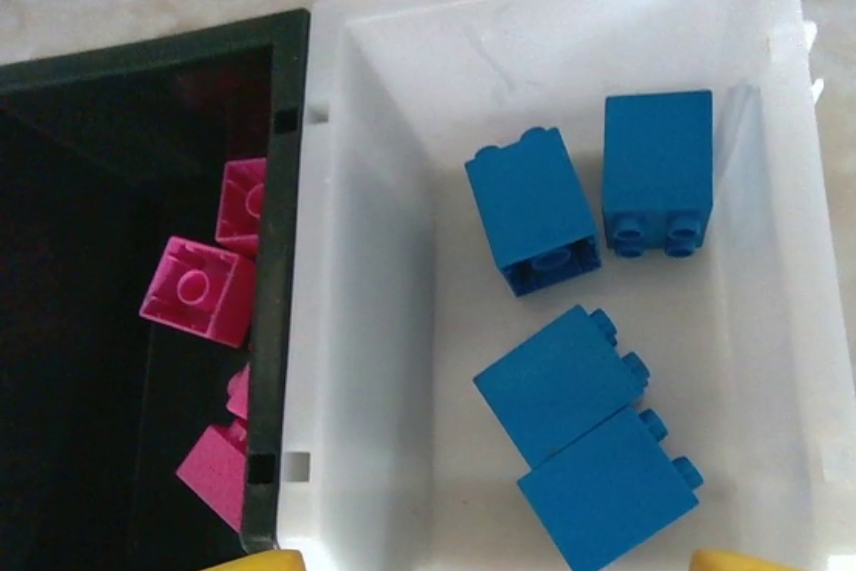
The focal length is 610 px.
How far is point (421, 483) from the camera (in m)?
0.197
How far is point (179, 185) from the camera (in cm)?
24.0
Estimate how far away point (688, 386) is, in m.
0.195
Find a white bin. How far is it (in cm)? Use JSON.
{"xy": [363, 284], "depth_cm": 16.1}
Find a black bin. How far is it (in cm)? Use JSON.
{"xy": [93, 161], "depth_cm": 21.9}
